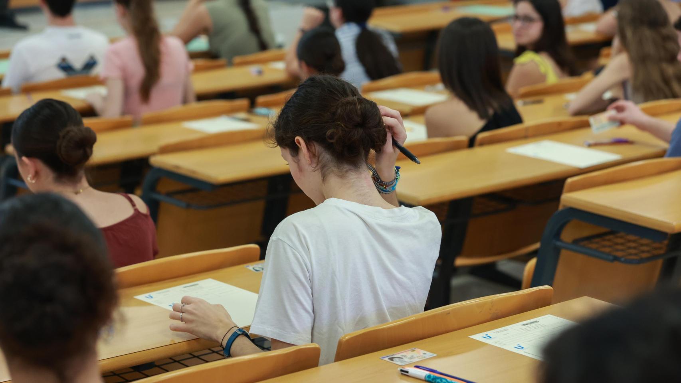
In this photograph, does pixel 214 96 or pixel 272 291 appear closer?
pixel 272 291

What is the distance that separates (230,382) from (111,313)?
1.77ft

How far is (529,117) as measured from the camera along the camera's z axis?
4332 mm

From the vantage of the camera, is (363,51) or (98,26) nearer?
(363,51)

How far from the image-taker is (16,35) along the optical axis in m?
9.93

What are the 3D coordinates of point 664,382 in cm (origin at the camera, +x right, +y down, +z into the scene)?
(22, 13, 58)

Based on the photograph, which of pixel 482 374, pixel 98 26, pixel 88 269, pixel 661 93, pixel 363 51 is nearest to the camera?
pixel 88 269

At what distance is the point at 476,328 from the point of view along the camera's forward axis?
1.87 metres

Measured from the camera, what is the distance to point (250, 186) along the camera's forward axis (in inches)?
148

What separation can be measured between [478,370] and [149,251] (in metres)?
1.23

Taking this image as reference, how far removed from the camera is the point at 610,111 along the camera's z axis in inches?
142

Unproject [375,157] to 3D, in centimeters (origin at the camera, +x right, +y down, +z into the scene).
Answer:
(9, -8, 209)

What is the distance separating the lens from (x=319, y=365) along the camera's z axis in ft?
5.77

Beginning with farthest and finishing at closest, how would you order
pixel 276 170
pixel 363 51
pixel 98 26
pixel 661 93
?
1. pixel 98 26
2. pixel 363 51
3. pixel 661 93
4. pixel 276 170

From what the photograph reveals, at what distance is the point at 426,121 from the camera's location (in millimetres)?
3783

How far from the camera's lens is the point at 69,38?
4.93 metres

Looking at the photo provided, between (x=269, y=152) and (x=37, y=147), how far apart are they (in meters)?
1.26

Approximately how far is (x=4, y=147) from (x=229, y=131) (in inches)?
59.8

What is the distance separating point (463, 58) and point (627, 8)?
1.09 metres

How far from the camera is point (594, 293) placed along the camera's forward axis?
2.88 meters

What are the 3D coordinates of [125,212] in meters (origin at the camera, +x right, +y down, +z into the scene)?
(-0.62, 0.06, 2.48)

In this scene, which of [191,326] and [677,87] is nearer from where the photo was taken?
[191,326]

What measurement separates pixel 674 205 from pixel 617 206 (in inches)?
7.7
